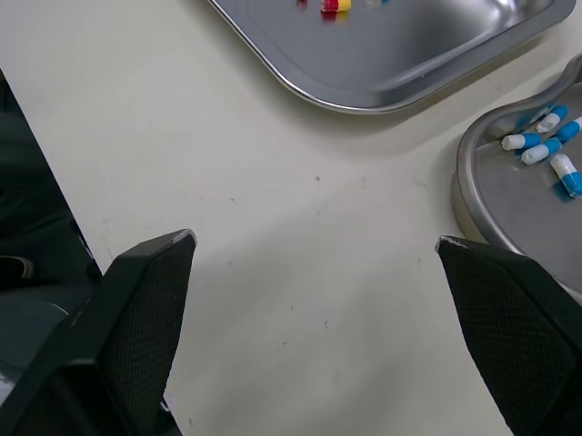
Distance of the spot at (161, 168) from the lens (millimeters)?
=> Its depth is about 168 mm.
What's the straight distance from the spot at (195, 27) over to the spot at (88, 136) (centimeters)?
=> Roughly 9.3 cm in a straight line.
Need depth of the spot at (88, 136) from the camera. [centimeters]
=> Estimated at 17.3 cm.
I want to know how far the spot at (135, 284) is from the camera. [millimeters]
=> It's roughly 65 mm from the lens.
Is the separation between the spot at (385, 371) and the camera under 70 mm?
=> no
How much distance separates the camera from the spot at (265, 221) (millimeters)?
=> It's 160 mm away.
